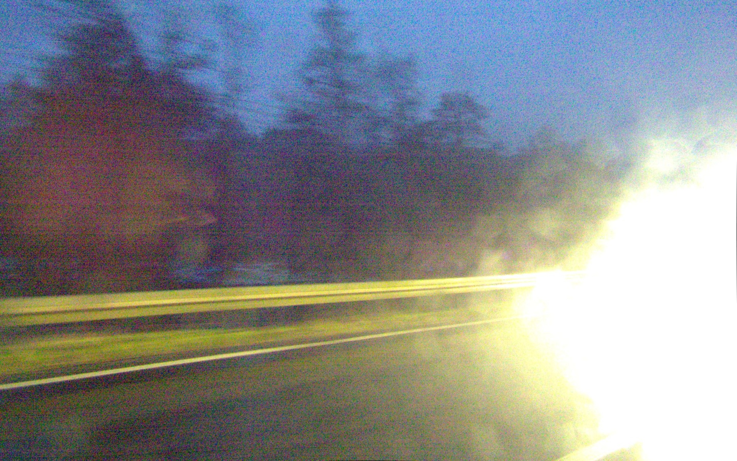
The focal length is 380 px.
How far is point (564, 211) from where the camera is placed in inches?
1629

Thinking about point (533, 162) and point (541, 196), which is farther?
point (541, 196)

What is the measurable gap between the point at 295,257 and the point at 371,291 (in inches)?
1093

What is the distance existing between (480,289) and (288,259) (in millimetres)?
27308

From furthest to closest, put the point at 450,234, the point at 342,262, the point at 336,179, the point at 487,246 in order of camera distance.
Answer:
the point at 450,234 → the point at 487,246 → the point at 342,262 → the point at 336,179

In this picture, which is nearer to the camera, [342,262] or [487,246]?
[342,262]

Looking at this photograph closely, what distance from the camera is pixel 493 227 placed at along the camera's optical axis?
40.7m

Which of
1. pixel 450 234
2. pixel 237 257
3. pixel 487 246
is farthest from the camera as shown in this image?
pixel 450 234

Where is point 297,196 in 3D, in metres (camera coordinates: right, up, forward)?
(-4.73, 2.24, 24.25)

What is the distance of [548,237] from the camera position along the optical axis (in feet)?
137

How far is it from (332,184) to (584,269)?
59.0 ft

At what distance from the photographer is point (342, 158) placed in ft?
89.9

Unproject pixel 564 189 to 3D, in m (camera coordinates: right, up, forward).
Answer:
(22.03, 4.74, 43.00)

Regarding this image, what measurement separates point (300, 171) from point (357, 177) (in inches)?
173

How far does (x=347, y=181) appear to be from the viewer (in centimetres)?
2399

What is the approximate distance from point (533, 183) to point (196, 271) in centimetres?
3767

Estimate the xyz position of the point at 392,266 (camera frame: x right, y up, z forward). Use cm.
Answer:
(160, -243, 2874)

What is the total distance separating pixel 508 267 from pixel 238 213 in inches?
1190

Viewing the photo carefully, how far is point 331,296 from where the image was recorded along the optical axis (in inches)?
245

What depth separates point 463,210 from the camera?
130 ft

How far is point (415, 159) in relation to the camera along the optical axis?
95.6ft

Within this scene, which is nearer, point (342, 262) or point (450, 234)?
point (342, 262)

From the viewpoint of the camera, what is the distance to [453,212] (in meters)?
39.8
